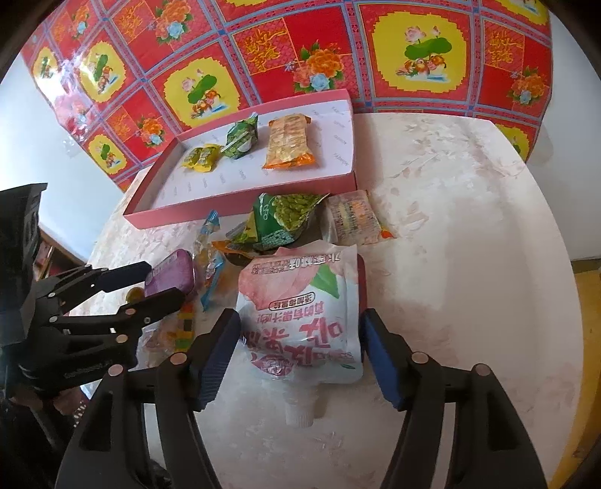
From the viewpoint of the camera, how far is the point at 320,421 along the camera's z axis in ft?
0.344

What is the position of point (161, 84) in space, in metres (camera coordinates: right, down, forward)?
(-0.204, -0.244, 0.221)

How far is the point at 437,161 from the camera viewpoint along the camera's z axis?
172 millimetres

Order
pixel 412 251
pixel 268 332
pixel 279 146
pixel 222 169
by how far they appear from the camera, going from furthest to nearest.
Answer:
pixel 222 169
pixel 279 146
pixel 412 251
pixel 268 332

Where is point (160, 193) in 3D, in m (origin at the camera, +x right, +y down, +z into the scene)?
(-0.202, -0.084, 0.279)

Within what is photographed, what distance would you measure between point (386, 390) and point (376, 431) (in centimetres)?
5.2

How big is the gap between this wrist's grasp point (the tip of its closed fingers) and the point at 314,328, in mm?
28

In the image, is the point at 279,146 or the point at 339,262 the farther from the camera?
the point at 279,146

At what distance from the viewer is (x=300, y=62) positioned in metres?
0.205

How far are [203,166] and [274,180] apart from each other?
11.3cm

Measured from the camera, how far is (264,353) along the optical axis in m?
0.112

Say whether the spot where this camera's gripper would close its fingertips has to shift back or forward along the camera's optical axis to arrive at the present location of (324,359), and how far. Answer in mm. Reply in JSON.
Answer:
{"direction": "back", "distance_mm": 28}

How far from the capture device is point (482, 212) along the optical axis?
134mm

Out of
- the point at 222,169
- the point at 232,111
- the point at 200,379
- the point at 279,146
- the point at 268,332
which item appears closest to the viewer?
the point at 200,379

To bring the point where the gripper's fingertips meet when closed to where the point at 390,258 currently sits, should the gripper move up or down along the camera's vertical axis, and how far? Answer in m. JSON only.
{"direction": "up", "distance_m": 0.032}

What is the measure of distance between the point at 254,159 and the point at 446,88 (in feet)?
0.848

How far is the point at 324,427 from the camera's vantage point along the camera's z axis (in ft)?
0.336

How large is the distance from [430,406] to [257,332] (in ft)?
0.288

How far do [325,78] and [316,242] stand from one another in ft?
0.736

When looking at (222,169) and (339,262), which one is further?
(222,169)

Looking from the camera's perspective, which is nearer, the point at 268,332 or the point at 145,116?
the point at 268,332

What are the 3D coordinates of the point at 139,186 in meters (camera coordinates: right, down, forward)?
(-0.225, -0.092, 0.255)

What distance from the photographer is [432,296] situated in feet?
0.402

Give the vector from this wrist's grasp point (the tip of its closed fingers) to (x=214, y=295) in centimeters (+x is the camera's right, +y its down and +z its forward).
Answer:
(-6.8, -0.3, 3.8)

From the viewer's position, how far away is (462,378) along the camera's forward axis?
60 mm

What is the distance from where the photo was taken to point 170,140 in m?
0.320

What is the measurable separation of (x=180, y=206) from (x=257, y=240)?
10.6 cm
